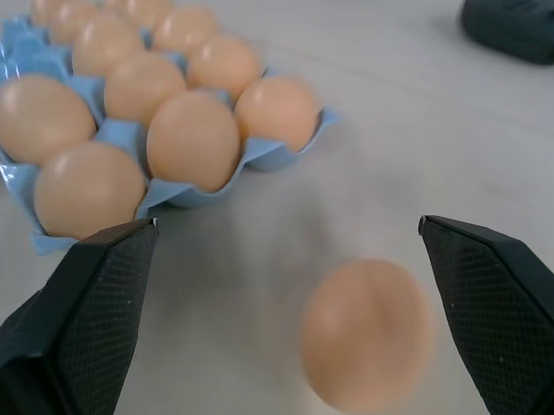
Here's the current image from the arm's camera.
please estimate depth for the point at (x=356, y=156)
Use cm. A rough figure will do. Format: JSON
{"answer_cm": 22}
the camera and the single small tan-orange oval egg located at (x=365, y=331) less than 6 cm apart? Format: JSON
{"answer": false}
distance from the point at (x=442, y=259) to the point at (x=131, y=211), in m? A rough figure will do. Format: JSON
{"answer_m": 0.12}
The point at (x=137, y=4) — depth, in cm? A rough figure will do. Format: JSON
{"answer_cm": 28}
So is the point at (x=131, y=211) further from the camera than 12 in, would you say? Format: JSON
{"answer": false}
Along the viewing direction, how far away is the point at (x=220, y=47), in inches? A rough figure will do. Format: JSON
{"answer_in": 9}
